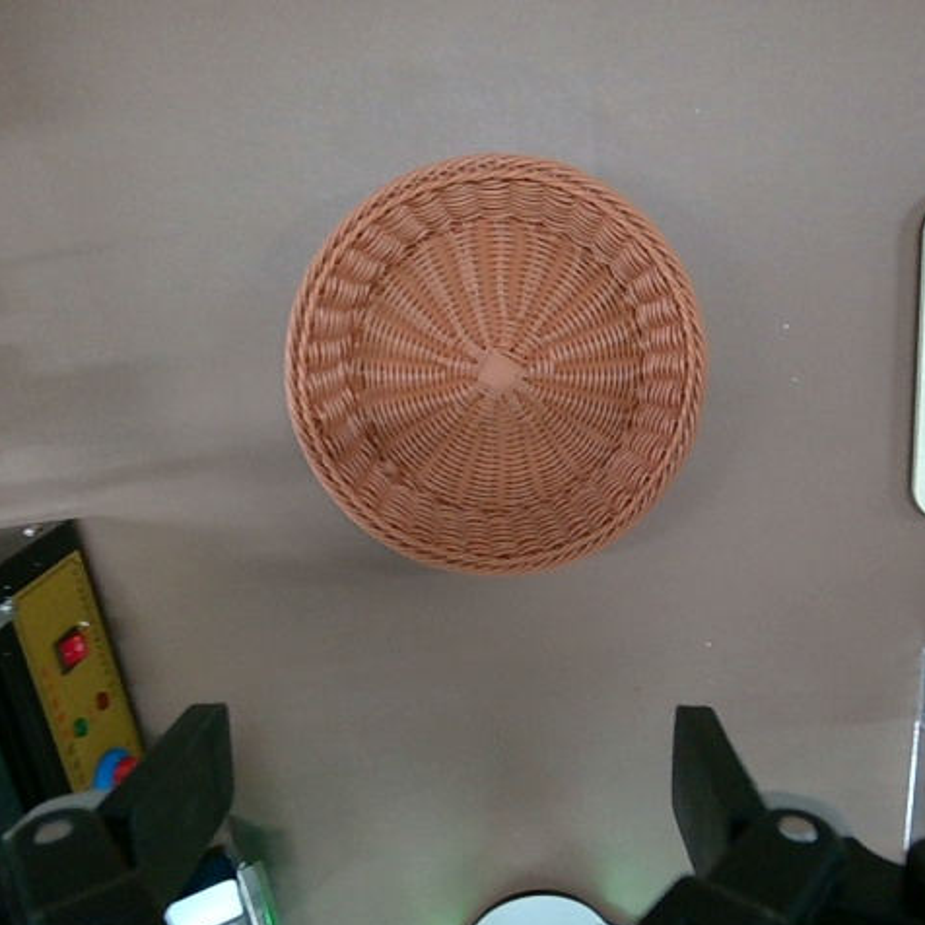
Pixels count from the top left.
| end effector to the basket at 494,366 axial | 41.6 cm. |
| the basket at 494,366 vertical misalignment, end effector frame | Up: 6.7 cm. |
